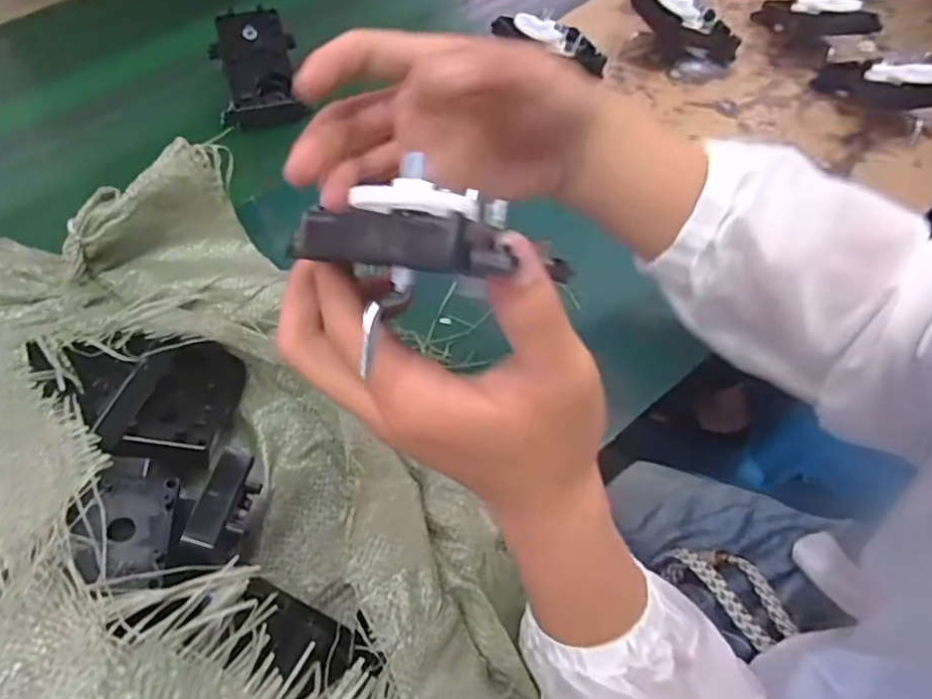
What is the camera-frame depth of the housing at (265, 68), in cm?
57.4
